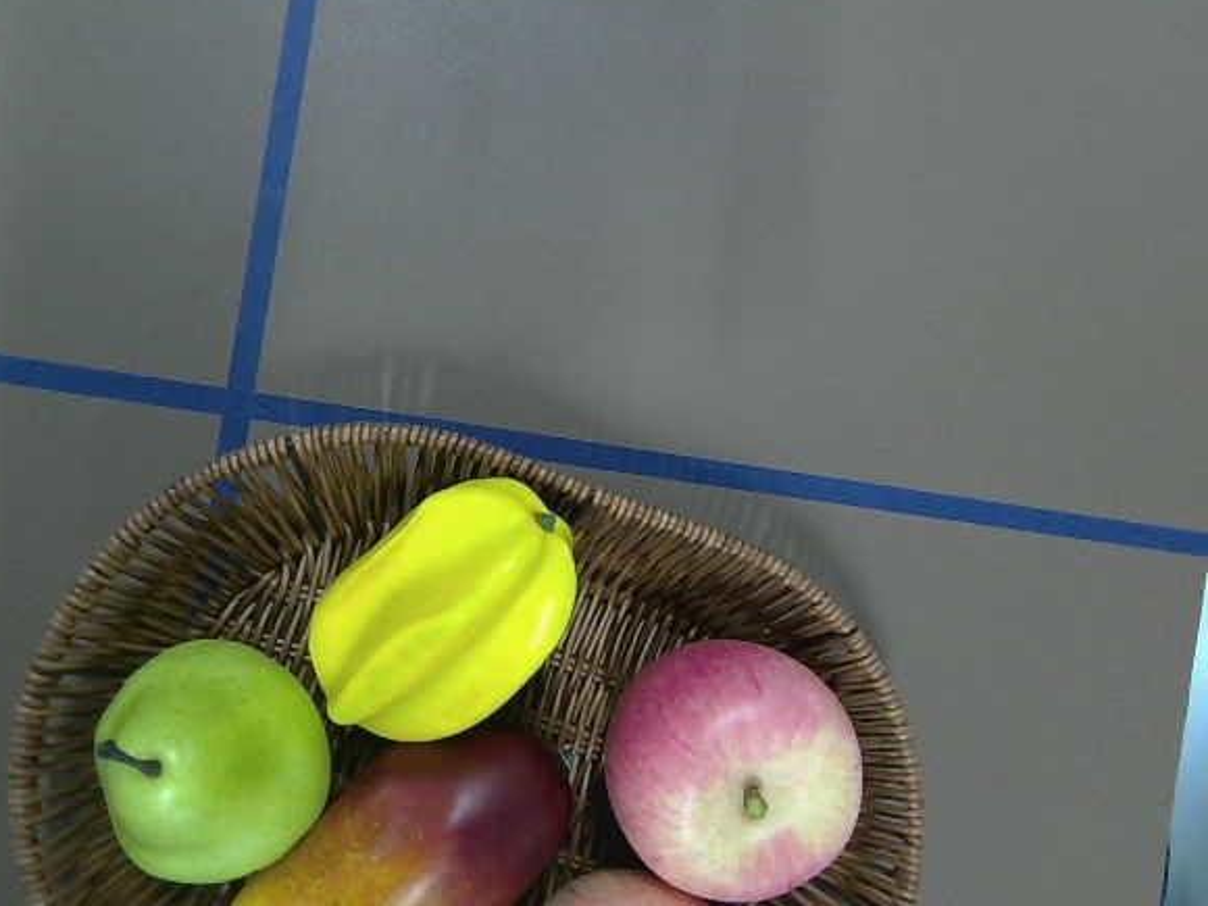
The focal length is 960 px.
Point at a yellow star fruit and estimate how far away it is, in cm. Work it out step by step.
Pixel: (442, 605)
Edges: (338, 723), (550, 511)
Size in pixels = √((550 − 338)² + (723 − 511)²) = 300 px
True size ≈ 9.1 cm
Depth = focal length × true size ÷ size in pixels = 960 × 9.1 ÷ 300 = 29.1 cm
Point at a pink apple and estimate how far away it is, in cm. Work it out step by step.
Pixel: (734, 765)
Edges: (605, 771), (863, 771)
Size in pixels = 863 − 605 = 258 px
True size ≈ 8.3 cm
Depth = focal length × true size ÷ size in pixels = 960 × 8.3 ÷ 258 = 30.9 cm
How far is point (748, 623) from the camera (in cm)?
35.1
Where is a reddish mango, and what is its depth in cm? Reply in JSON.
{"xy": [440, 823], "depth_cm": 30.3}
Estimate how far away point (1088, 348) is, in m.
0.396
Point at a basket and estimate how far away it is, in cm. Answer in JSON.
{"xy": [407, 453], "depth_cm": 32.6}
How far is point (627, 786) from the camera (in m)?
0.307
